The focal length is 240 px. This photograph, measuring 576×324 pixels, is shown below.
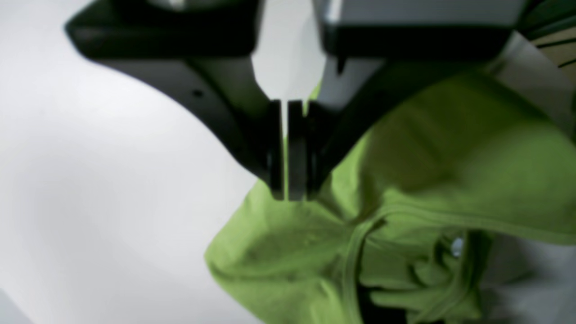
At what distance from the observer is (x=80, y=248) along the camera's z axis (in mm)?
263

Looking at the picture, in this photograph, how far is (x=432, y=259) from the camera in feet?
0.632

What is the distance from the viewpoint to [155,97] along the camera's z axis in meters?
0.223

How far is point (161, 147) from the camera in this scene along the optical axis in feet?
0.758

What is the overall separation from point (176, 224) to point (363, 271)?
183 mm

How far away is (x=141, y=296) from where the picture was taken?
265mm

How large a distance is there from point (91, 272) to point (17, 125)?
17.4 cm

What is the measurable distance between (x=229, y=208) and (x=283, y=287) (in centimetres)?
8.7

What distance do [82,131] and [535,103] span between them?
0.395m

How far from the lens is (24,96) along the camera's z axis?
237 mm

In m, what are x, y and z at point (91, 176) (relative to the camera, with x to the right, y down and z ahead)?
(-0.198, 0.014, 0.246)

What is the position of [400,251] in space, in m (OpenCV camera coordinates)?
(0.092, 0.073, 0.199)

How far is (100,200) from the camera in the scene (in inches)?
9.82

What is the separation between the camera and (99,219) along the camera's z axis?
254mm

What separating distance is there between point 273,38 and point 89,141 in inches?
8.02

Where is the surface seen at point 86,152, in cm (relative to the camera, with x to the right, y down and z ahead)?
(-20.0, -0.9, 24.1)

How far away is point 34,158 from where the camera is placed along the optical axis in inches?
9.82

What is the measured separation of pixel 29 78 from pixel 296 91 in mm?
265
